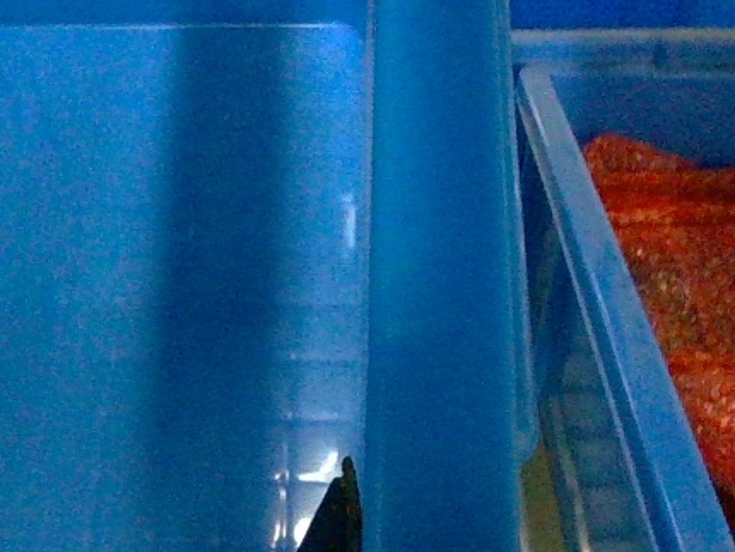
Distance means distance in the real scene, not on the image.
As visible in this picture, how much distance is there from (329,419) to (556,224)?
131 mm

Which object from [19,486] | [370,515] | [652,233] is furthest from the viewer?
[652,233]

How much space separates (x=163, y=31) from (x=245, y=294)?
0.133 meters

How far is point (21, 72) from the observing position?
0.289 meters

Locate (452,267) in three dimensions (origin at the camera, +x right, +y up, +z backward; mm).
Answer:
(9, 1, -71)

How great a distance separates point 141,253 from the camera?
0.818 ft

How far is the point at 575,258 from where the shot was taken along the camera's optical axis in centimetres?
30.2

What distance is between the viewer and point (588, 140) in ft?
1.582

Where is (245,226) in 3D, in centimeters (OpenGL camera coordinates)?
(-4.5, 1.8, -24.8)

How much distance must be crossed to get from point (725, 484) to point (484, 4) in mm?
291

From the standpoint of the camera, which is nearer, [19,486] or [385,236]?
[385,236]

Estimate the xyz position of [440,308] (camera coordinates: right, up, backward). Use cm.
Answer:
(0.7, -0.3, -7.0)

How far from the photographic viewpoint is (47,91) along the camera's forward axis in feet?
0.928

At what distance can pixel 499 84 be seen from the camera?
80 millimetres

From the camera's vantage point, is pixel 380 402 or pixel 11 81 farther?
pixel 11 81

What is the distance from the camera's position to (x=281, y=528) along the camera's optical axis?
9.47 inches

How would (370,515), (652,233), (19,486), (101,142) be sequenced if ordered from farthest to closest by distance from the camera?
(652,233) → (101,142) → (19,486) → (370,515)

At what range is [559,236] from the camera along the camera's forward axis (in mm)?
301

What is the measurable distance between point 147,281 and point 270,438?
2.81 inches

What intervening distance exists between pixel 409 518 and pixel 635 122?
47.8cm

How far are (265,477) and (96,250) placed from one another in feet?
0.348

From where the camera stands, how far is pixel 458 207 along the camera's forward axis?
74 mm

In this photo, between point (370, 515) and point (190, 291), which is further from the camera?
point (190, 291)
